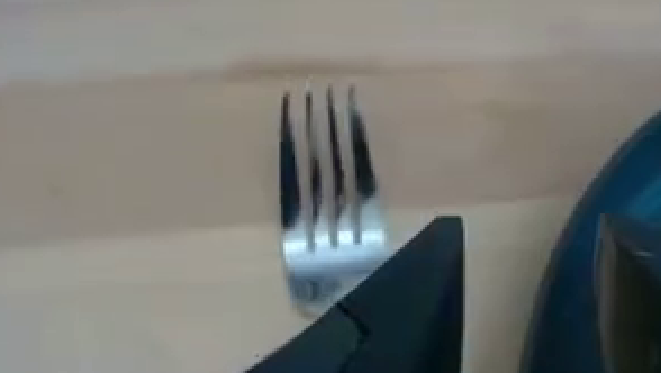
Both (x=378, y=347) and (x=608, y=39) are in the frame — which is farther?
(x=608, y=39)

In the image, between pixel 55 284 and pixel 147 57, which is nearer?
pixel 55 284

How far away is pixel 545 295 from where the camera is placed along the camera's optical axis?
172 millimetres

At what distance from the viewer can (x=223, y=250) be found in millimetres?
207

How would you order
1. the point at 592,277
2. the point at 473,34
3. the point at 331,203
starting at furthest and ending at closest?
the point at 473,34 > the point at 331,203 > the point at 592,277

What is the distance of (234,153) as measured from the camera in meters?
0.218

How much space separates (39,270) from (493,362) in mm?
121

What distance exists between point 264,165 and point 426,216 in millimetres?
49

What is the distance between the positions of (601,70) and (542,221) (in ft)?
0.199

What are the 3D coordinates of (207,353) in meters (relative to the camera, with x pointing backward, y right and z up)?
(-0.197, -0.030, -0.042)

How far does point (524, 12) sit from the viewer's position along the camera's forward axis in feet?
0.795

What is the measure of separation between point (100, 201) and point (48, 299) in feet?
0.093

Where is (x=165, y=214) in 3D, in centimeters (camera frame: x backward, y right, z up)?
(-21.0, -4.4, -0.7)

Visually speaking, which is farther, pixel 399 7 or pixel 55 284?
pixel 399 7

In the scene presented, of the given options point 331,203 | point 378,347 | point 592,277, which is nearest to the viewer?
point 378,347

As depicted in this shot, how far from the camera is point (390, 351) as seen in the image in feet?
0.219

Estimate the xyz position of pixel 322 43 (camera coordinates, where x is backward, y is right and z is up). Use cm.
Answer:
(-23.3, -0.2, 4.6)

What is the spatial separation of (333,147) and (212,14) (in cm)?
6.0

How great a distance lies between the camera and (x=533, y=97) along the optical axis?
9.04 inches

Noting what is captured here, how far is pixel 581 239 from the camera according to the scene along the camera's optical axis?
18.2 cm

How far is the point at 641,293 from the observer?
0.078m

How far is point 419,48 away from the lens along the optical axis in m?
0.235

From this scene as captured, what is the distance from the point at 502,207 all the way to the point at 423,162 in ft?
0.089
